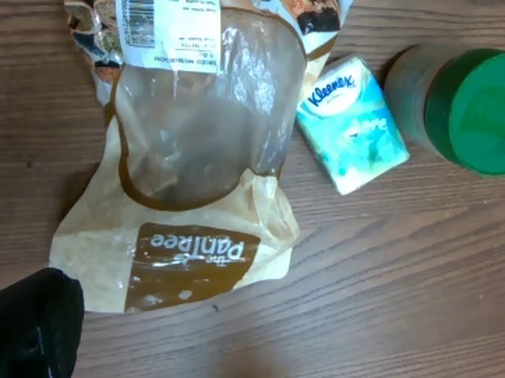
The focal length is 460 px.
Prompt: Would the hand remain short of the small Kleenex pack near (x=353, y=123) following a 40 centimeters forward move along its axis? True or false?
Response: False

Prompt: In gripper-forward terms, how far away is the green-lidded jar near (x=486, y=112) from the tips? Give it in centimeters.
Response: 14.4

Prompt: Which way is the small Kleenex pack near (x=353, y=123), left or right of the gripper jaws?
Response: right

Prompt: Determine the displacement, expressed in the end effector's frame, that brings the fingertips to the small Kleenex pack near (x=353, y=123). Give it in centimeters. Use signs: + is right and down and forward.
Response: [3.7, 4.2, 18.1]

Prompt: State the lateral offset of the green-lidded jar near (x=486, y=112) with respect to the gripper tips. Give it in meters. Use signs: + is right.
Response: 0.100

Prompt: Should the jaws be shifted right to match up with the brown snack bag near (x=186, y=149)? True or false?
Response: False

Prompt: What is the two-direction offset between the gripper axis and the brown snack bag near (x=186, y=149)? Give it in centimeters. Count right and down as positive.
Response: [-6.0, 4.8]

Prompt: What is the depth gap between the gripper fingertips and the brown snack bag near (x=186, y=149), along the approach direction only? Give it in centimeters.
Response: 15.7

